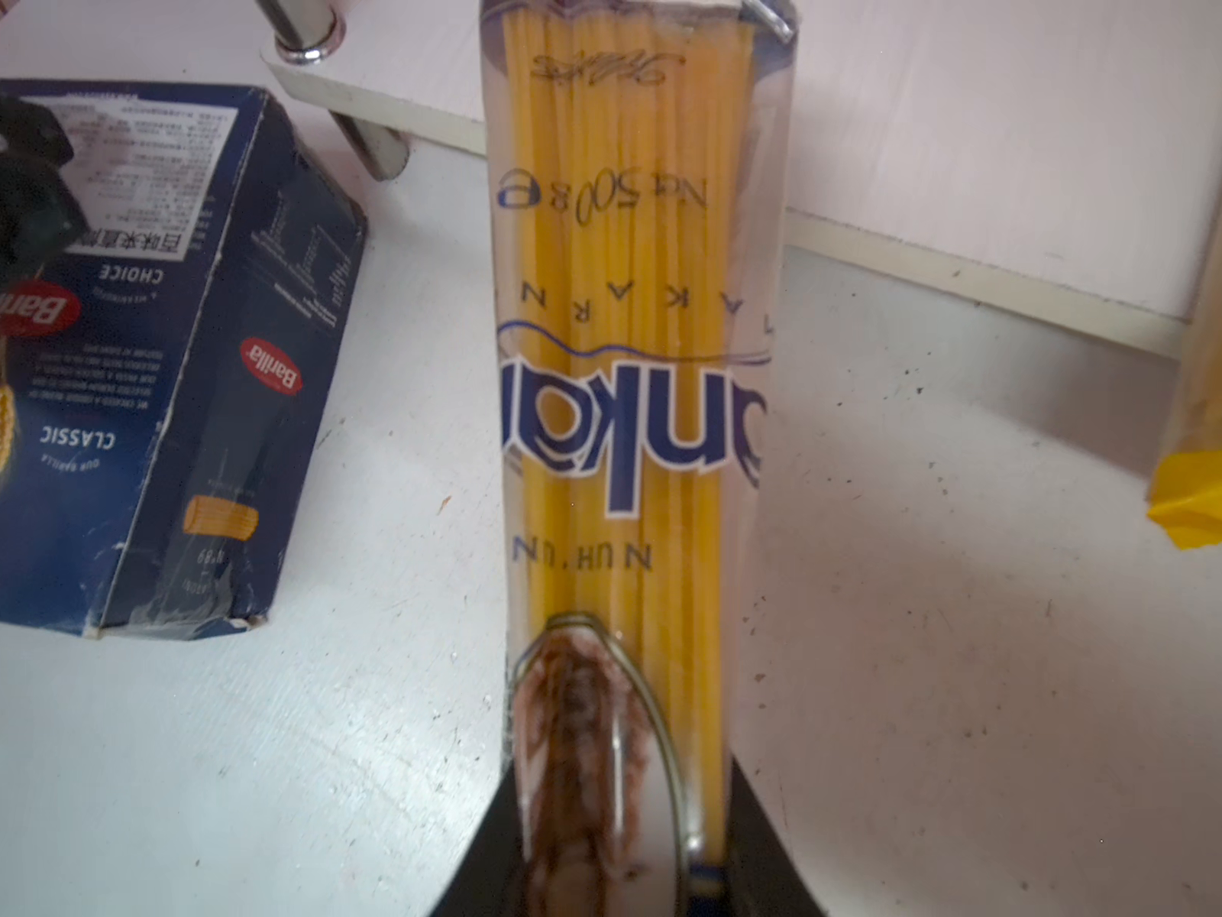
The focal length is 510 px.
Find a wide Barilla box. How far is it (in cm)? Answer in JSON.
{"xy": [117, 406], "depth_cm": 17.3}
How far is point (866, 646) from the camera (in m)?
0.198
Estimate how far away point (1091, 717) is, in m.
0.187
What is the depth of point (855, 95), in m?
0.197
